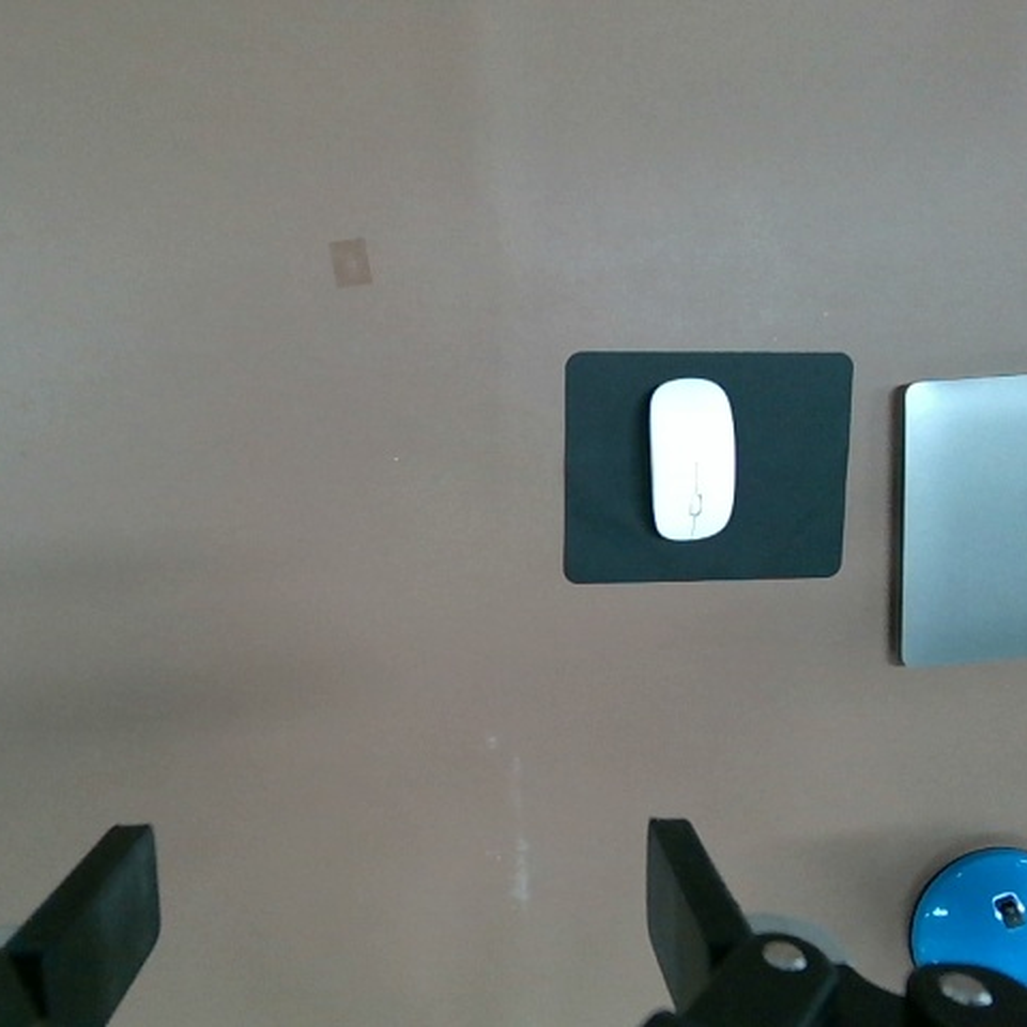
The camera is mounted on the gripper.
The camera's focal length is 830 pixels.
If you subtract the horizontal image position of the laptop from that of the white mouse, measured from the left edge, is the result positive?
no
In which direction, rightward or leftward from the camera, would a sideways sweep of the white mouse bring it into contact with the laptop?
rightward
